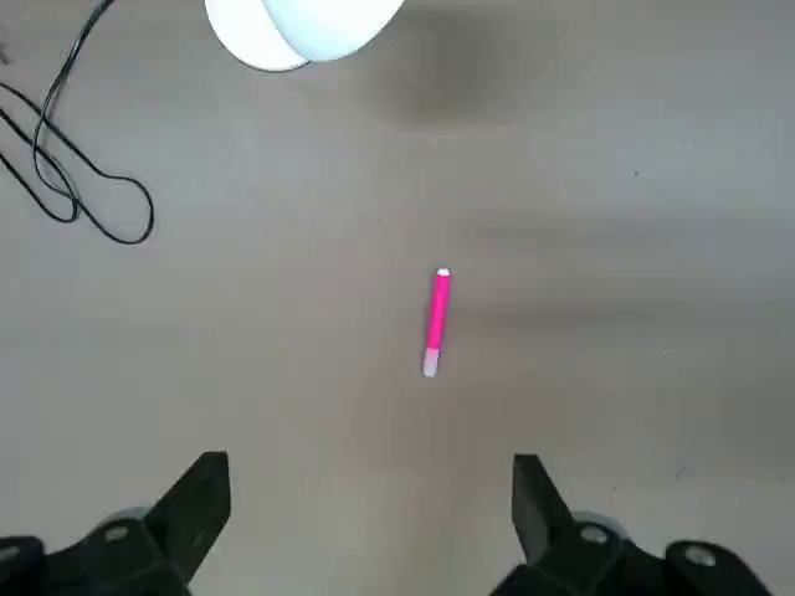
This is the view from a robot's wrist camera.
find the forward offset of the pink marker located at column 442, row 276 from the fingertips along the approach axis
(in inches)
16.7
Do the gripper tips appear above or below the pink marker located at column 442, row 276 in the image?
below
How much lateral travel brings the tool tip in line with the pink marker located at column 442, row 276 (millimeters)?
right 52
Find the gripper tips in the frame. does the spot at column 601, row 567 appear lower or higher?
lower
